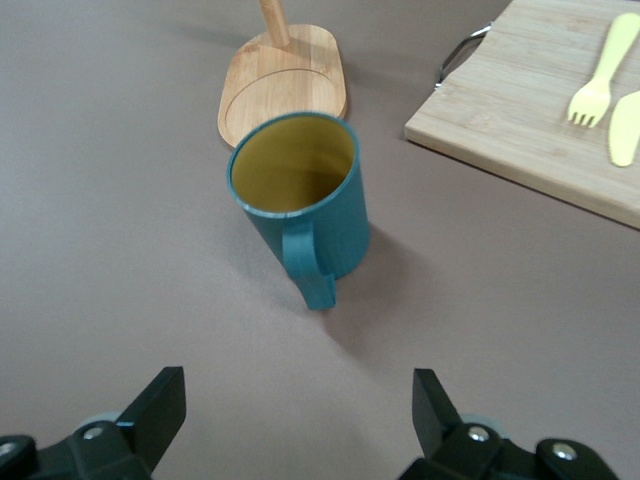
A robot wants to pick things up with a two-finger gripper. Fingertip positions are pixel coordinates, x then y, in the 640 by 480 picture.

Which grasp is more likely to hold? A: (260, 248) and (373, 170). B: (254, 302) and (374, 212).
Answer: A

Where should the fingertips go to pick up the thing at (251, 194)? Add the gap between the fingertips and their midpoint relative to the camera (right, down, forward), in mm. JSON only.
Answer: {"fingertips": [[236, 216], [371, 201]], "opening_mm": 90, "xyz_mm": [-14, -23, 251]}

